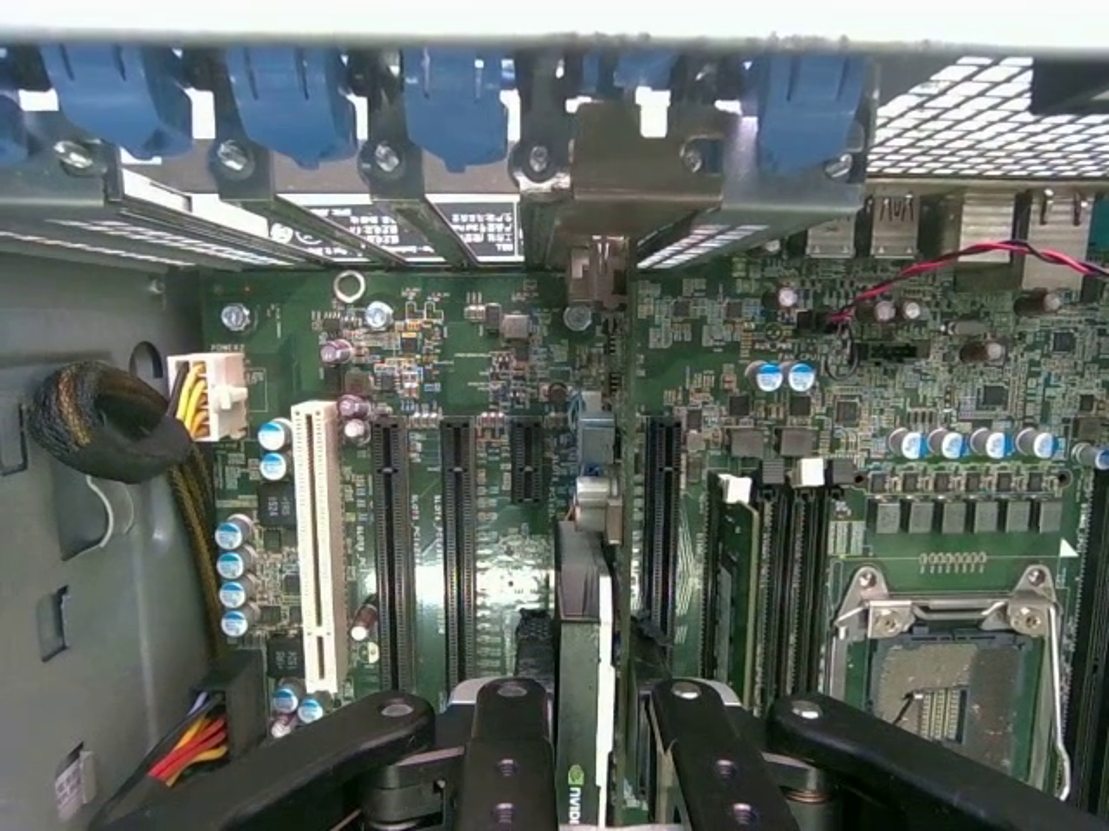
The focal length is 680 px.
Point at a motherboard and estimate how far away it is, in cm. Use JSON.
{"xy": [841, 511], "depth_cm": 21.3}
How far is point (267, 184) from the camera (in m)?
0.092
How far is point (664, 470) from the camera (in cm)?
20.5
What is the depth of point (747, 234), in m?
0.116
